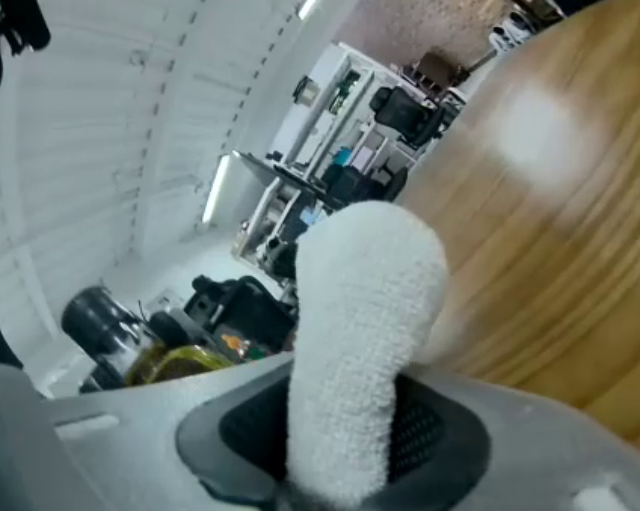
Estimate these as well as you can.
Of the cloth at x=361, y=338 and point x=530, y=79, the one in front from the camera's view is the cloth at x=361, y=338.
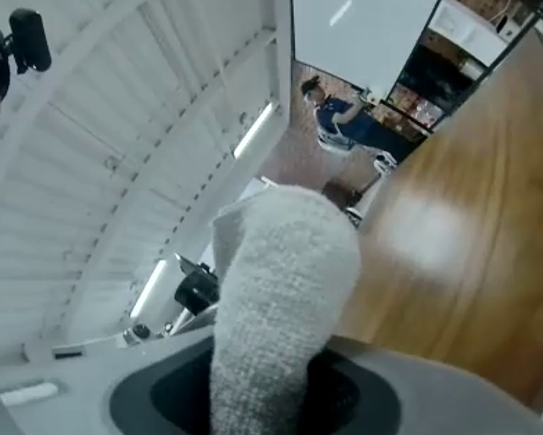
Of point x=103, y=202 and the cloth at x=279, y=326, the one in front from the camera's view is the cloth at x=279, y=326.
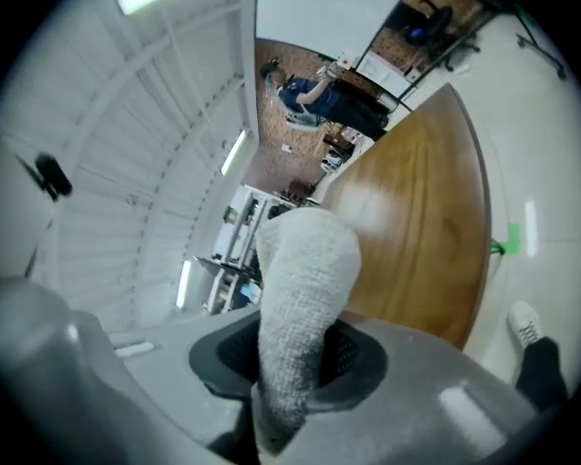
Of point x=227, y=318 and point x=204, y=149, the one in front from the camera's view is point x=227, y=318.
